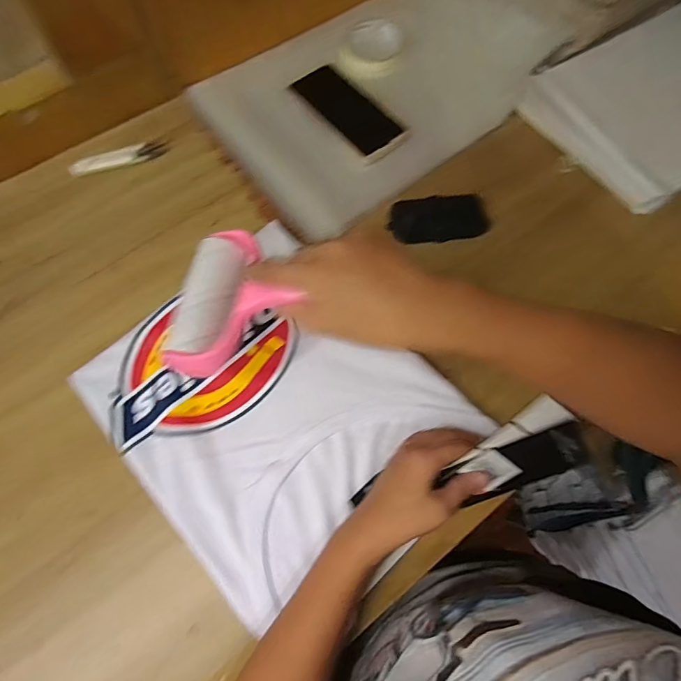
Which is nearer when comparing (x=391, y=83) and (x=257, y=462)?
(x=257, y=462)

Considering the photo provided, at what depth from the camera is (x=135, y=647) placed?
36.3 cm

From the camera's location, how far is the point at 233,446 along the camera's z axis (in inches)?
15.92

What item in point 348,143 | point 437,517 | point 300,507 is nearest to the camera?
point 437,517

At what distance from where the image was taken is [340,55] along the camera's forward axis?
600mm

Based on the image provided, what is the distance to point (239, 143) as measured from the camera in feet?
1.807

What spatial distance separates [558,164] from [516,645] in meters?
0.532

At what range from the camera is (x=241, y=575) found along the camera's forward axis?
1.197 ft

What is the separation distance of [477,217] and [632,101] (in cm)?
26.2

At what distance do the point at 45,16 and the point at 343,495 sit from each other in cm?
54.1

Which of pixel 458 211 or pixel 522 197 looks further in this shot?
pixel 522 197

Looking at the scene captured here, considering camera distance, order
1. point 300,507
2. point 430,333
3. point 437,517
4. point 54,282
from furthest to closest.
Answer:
point 54,282
point 300,507
point 437,517
point 430,333

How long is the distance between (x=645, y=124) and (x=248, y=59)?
0.512 meters

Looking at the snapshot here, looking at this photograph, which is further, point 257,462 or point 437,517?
point 257,462

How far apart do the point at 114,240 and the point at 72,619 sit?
0.375m

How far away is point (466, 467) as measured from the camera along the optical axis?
1.152ft

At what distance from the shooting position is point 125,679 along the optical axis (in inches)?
13.93

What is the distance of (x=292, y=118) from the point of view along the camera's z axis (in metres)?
0.560

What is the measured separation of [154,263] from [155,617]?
1.152ft

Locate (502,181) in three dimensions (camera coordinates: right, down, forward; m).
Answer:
(0.209, -0.205, 0.578)

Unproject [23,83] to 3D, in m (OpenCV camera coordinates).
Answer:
(-0.344, -0.279, 0.486)

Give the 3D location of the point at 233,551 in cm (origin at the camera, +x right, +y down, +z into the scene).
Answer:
(-8.9, 17.5, 37.1)

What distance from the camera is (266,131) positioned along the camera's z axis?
1.823 feet
